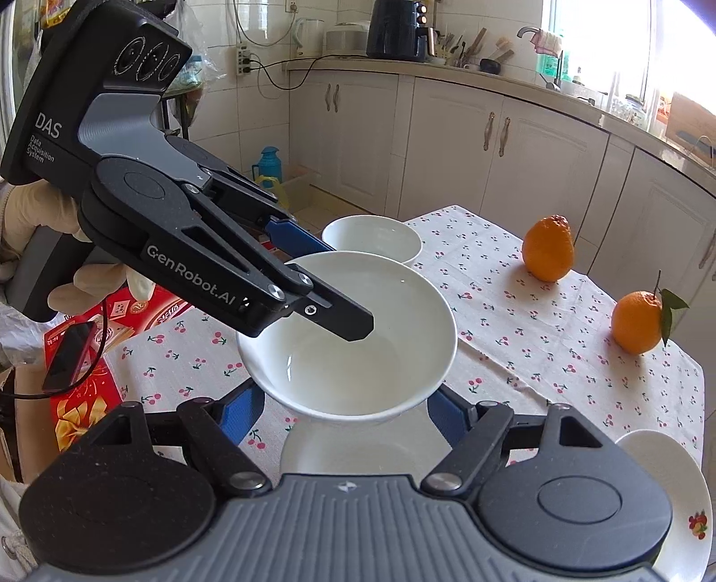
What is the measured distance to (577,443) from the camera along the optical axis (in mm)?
68

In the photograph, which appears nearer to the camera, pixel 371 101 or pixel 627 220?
pixel 627 220

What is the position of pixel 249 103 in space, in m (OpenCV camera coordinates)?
(-0.528, -1.094, 1.492)

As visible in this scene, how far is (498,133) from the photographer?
36.93 inches

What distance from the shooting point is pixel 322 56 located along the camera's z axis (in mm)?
1382

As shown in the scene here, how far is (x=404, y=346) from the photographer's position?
0.173 meters

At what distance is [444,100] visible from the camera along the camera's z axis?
1020mm

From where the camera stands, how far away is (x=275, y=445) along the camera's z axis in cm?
23.4

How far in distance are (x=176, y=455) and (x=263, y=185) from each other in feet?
4.216

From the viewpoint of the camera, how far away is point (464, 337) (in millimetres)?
333

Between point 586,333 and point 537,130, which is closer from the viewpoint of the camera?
point 586,333

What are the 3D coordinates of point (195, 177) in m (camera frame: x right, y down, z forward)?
(-0.071, -0.061, 0.137)

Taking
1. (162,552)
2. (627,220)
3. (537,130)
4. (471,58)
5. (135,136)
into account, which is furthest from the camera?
(471,58)

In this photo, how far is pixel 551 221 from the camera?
383 mm

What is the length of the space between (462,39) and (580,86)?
0.610 m

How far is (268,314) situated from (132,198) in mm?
60

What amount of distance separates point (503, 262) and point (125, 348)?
0.498 m

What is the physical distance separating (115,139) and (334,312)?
0.126 metres

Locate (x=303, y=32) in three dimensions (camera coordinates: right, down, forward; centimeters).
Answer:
(-23.2, -145.9, 130.7)

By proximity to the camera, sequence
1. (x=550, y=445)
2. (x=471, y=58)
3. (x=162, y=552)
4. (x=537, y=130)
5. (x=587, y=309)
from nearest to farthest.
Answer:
(x=162, y=552) → (x=550, y=445) → (x=587, y=309) → (x=537, y=130) → (x=471, y=58)

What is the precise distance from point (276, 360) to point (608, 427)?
32.6 centimetres

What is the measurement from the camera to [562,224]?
37.4cm

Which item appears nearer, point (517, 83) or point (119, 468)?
point (119, 468)
